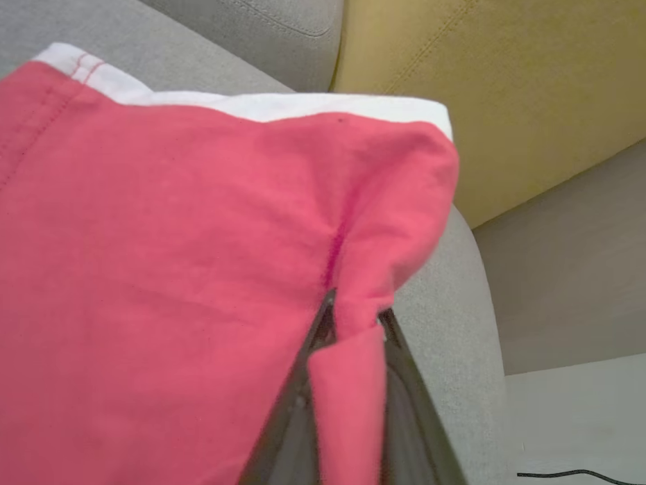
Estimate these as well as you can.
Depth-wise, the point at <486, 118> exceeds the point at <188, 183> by one hundred eighty-one millimetres.
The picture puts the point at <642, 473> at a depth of four hundred fifty-five millimetres.
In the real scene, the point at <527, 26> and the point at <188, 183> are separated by three hundred six millimetres, point to point.
